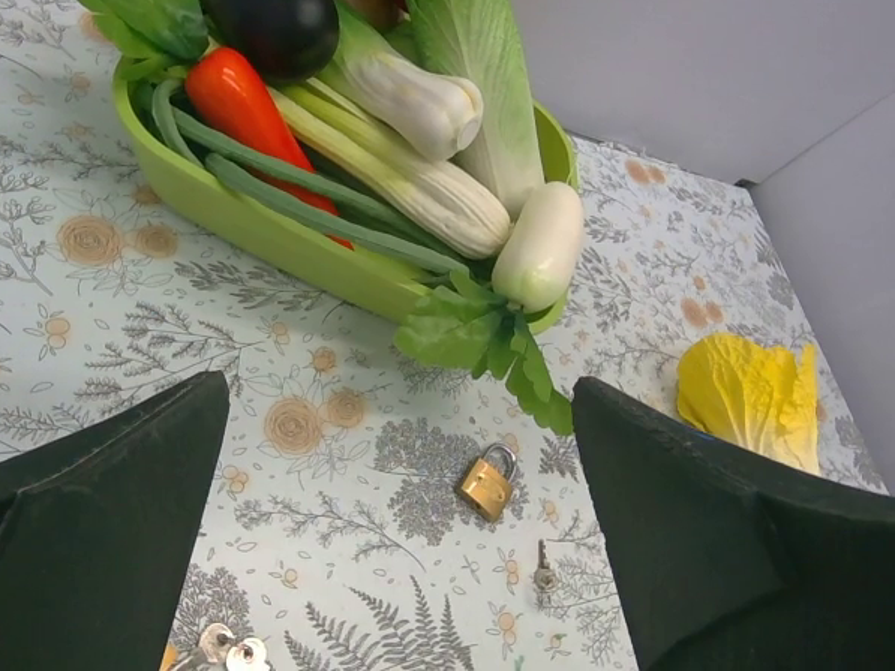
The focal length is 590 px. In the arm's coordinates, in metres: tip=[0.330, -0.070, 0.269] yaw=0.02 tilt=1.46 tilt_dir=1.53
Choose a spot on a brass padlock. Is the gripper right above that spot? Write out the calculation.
Brass padlock: at (486, 490)
Going straight down, the gripper lands at: (201, 553)
Error right in the picture ≈ 0.189 m
Error up in the picture ≈ 0.057 m
Picture right, in the arm's axes = (cos(yaw), sin(yaw)) = (cos(0.02), sin(0.02)) = (1.000, 0.020)
Picture up, in the arm's axes = (-sin(yaw), cos(yaw)) = (-0.020, 1.000)
Move = error right · picture right + error up · picture up = 0.189 · (1.000, 0.020) + 0.057 · (-0.020, 1.000) = (0.188, 0.061) m
Goal = tip + move = (0.330, -0.070) + (0.188, 0.061) = (0.518, -0.009) m
Distance to move = √(0.188² + 0.061²) = 0.198 m
Lined up (within 0.02 m)? 0.198 ≥ 0.02, so no
